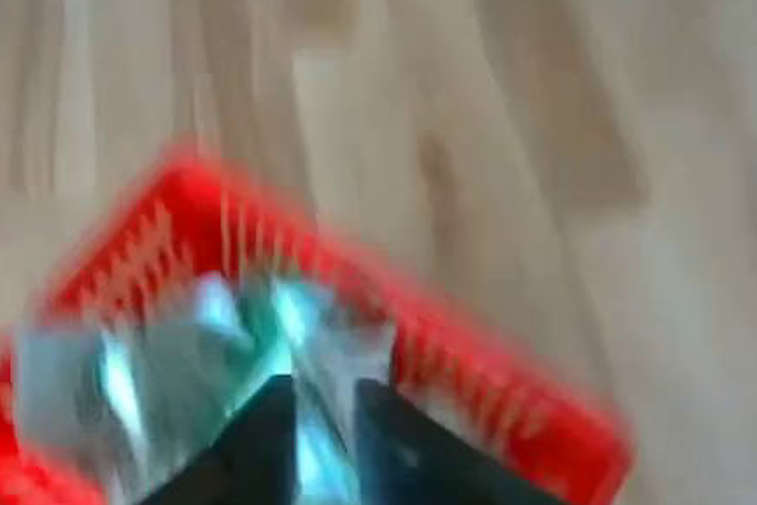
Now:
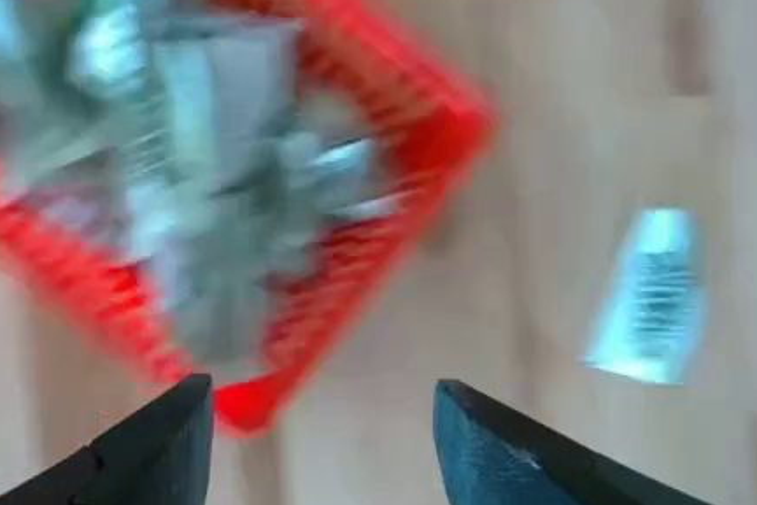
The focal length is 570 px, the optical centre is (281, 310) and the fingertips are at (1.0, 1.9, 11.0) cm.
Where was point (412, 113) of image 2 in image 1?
[528, 430]
